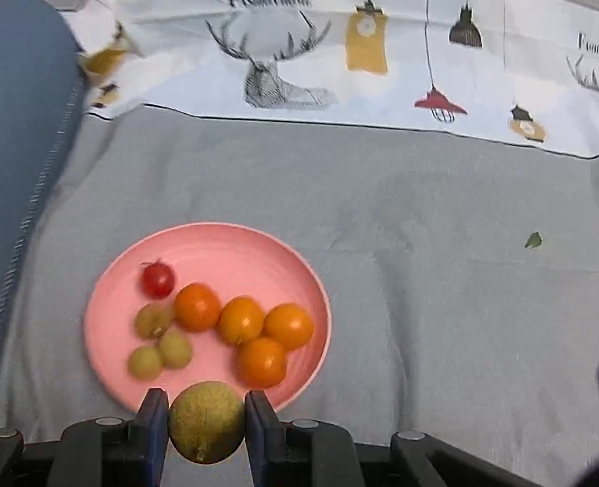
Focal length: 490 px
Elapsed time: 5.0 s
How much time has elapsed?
The elapsed time is 5.0 s.
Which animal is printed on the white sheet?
An antlered deer
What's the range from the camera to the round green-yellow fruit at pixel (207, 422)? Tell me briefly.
12.1 centimetres.
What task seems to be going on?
Picking and placing fruit
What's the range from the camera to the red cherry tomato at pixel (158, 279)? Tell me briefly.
Close to 40.3 centimetres.
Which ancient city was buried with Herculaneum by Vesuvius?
Pompeii
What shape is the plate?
The plate is round.
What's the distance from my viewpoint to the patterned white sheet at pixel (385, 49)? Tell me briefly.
Depth: 70.1 centimetres.
